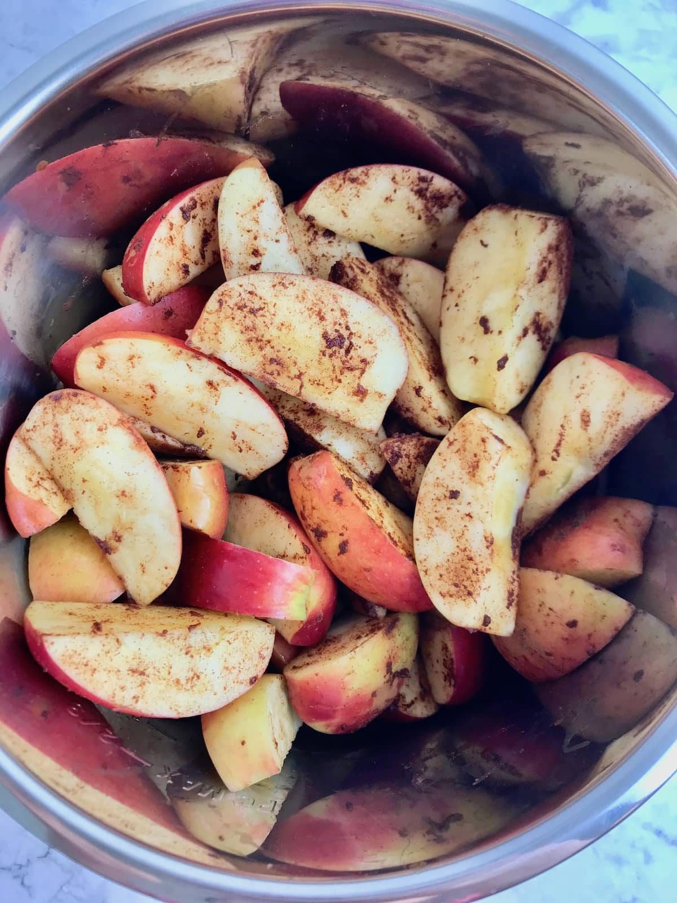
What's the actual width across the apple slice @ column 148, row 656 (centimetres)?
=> roughly 3.3 centimetres
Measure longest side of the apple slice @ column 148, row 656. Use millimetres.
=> roughly 70 millimetres
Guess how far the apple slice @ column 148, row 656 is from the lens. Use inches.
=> roughly 12.3 inches
